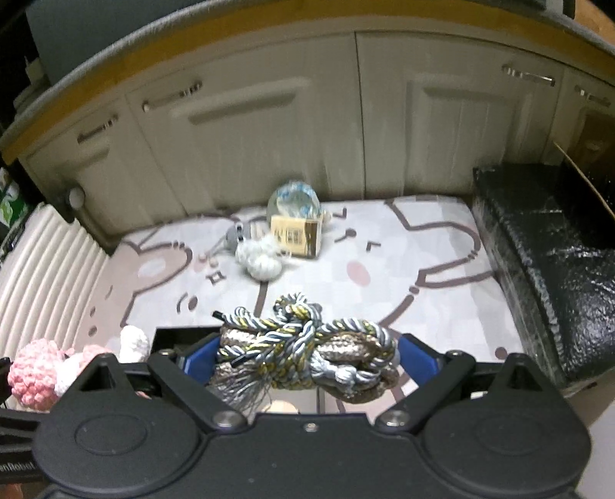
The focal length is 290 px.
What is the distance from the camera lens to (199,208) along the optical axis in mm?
511

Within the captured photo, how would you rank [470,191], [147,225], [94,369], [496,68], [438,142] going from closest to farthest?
[94,369], [496,68], [438,142], [470,191], [147,225]

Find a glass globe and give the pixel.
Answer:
[294,201]

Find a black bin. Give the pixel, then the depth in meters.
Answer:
(538, 249), 0.286 meters

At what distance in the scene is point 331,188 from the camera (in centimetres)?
47.3

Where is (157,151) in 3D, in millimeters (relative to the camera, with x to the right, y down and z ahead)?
(-262, -193, 403)

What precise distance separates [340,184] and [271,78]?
0.21 meters

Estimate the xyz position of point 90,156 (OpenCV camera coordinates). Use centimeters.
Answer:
(-41.8, -20.5, 38.5)

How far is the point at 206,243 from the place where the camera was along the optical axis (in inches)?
18.71

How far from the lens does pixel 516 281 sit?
0.30 meters

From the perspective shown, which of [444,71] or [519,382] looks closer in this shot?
[519,382]

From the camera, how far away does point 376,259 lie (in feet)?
1.34

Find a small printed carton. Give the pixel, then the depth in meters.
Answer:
[296,234], 0.413 meters

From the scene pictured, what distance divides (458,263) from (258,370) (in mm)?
359

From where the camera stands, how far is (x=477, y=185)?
388mm

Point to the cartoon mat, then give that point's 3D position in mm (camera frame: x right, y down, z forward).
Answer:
(384, 265), at (101, -2, 401)

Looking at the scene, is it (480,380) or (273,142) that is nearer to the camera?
(480,380)

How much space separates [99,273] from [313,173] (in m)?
0.49

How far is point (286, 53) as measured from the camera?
0.29m

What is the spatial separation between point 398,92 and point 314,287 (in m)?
0.30

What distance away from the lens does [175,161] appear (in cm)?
42.2

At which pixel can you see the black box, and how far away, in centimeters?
(180, 332), 30.7 centimeters
